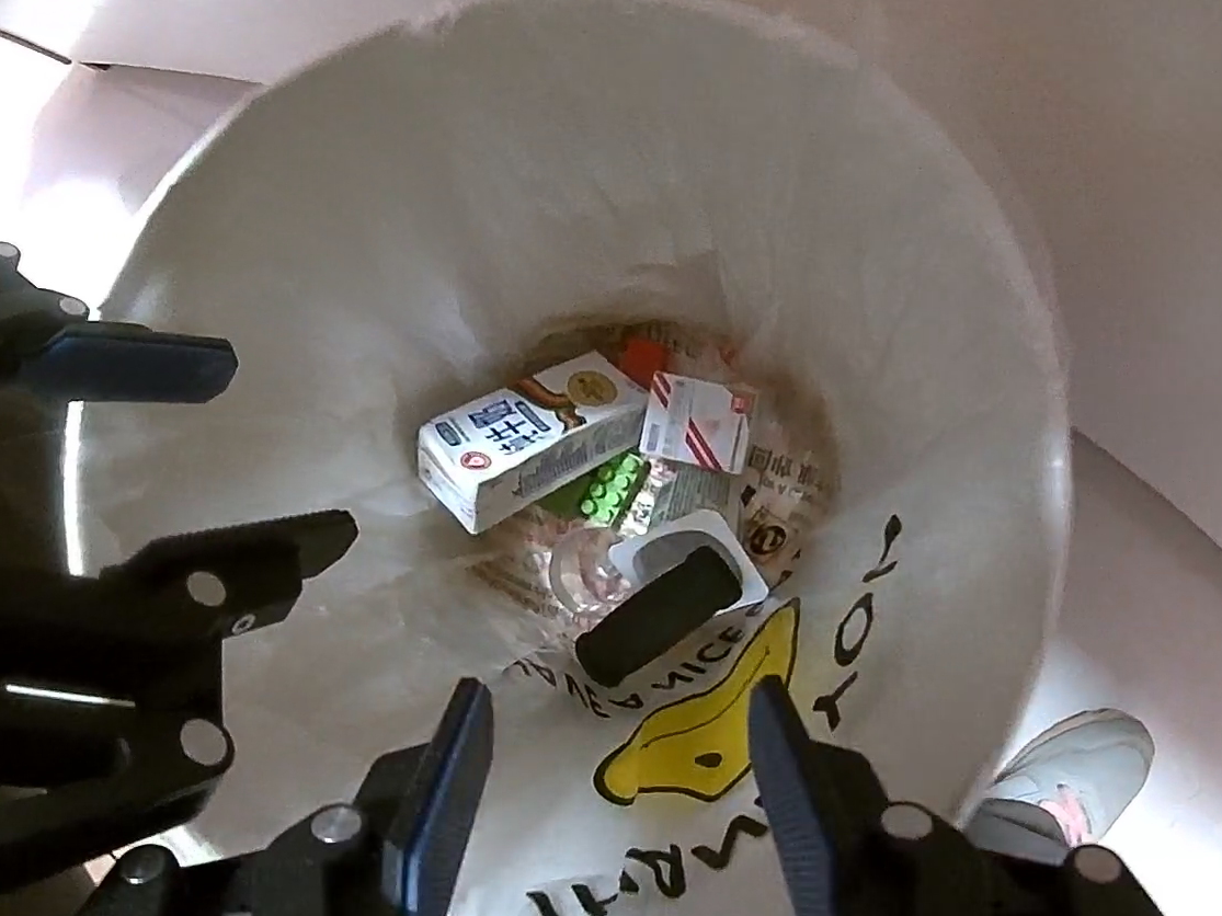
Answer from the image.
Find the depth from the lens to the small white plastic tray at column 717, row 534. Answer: 317 millimetres.
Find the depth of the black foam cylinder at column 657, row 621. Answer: 329 millimetres.
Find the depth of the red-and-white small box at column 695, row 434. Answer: 345 millimetres.
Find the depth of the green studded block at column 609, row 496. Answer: 381 millimetres.
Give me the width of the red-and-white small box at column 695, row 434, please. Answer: 55 millimetres wide.
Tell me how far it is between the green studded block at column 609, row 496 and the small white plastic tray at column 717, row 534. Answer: Straight line: 85 millimetres.
